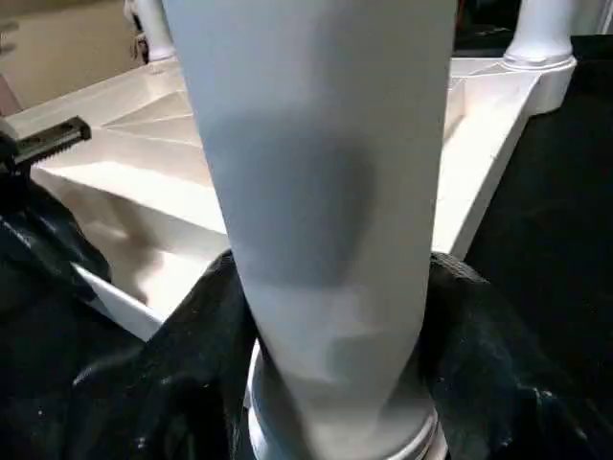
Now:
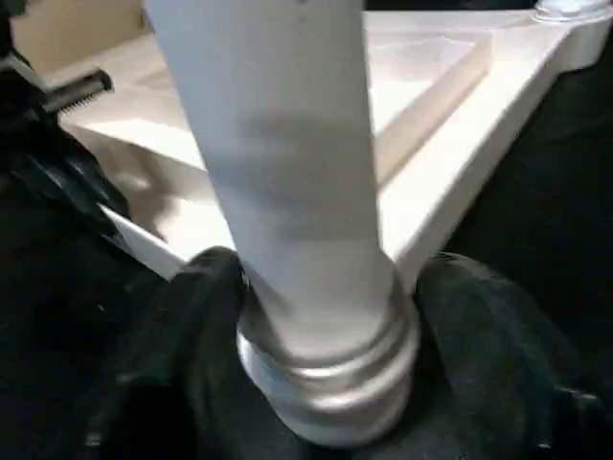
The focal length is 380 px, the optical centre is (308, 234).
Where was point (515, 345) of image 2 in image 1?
on the gripper
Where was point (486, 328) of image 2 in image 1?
on the gripper
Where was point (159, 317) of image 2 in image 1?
on the gripper
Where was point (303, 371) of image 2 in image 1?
out of view
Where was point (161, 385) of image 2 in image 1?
on the gripper
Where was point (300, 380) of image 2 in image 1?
out of view
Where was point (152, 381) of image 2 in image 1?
on the gripper
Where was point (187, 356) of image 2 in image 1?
on the gripper
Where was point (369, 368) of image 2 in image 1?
out of view
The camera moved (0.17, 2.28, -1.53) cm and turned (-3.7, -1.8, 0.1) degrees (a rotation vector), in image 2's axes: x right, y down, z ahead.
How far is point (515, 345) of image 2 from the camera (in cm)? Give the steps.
Match in image 1: it moves with the camera, so can't triangulate
Depth ≈ 6.7 cm
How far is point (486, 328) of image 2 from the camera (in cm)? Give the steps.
Match in image 1: it moves with the camera, so can't triangulate
Depth ≈ 7.4 cm
